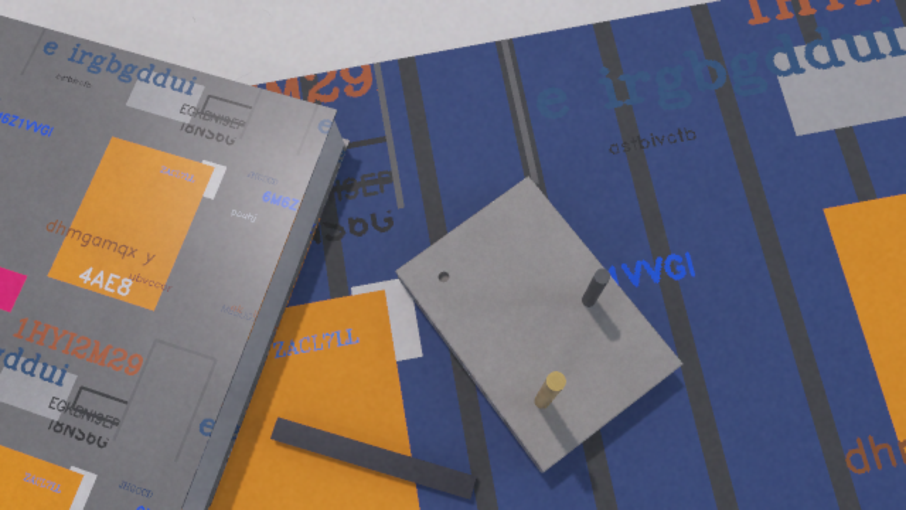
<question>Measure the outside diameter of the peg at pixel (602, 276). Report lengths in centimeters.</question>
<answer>0.5</answer>
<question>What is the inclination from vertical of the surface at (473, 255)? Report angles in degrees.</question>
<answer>90</answer>
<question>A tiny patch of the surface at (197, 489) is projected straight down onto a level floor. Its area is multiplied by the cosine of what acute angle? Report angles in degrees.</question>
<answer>88</answer>
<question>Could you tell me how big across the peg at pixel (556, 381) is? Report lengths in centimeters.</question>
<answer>0.6</answer>
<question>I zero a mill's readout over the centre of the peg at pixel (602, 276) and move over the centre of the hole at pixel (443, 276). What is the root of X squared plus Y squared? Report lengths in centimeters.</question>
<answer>5.4</answer>
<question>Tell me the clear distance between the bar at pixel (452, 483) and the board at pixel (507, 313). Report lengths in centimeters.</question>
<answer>2.0</answer>
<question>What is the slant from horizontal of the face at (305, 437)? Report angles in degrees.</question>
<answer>0</answer>
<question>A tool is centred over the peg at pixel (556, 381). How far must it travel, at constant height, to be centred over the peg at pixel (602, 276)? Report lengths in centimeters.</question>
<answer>4.1</answer>
